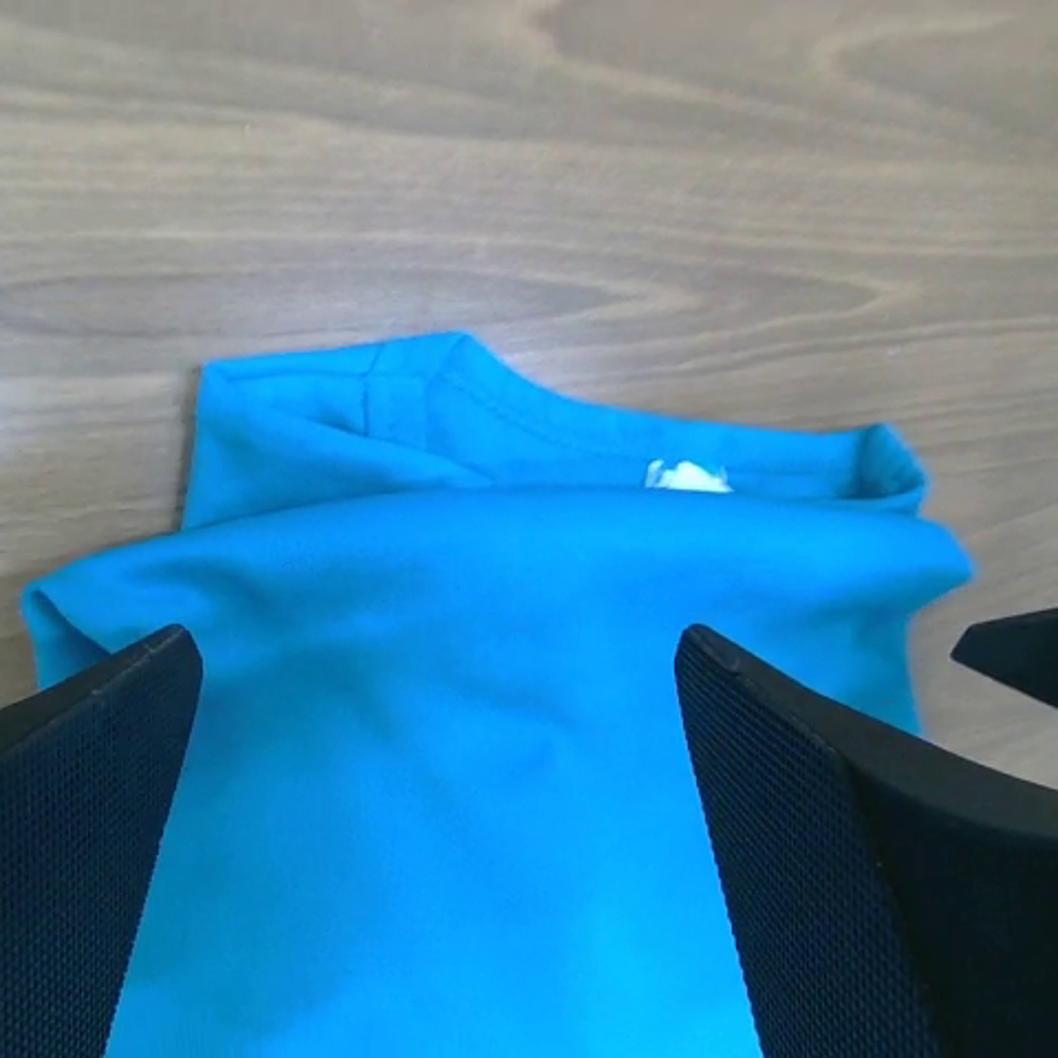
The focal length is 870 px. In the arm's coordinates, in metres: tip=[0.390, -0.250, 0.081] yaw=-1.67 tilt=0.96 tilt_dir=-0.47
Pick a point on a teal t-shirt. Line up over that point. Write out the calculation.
Teal t-shirt: at (435, 571)
Spot straight below the gripper: (351, 625)
Offset right in the image ~ 0.017 m
Offset up in the image ~ 0.011 m
Image right, in the arm's axes = (cos(yaw), sin(yaw)) = (cos(-1.67), sin(-1.67)) = (-0.099, -0.995)
Image up, in the arm's axes = (-sin(yaw), cos(yaw)) = (0.995, -0.099)
Move = offset right * image right + offset up * image up = 0.017 * (-0.099, -0.995) + 0.011 * (0.995, -0.099) = (0.009, -0.018) m
New position = tip + move = (0.390, -0.250) + (0.009, -0.018) = (0.399, -0.268) m
Length of the move = sqrt(0.009**2 + (-0.018)**2) = 0.02012 m
Lined up already (within 0.02 m)? 0.02012 >= 0.02, so no
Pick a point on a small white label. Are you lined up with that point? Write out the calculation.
Small white label: at (691, 479)
Spot straight below the gripper: (351, 625)
Offset right in the image ~ 0.103 m
Offset up in the image ~ 0.034 m
Image right, in the arm's axes = (cos(yaw), sin(yaw)) = (cos(-1.67), sin(-1.67)) = (-0.099, -0.995)
Image up, in the arm's axes = (-sin(yaw), cos(yaw)) = (0.995, -0.099)
Move = offset right * image right + offset up * image up = 0.103 * (-0.099, -0.995) + 0.034 * (0.995, -0.099) = (0.024, -0.106) m
New position = tip + move = (0.390, -0.250) + (0.024, -0.106) = (0.414, -0.356) m
Length of the move = sqrt(0.024**2 + (-0.106)**2) = 0.109 m
Lined up (within 0.02 m)? 0.109 >= 0.02, so no
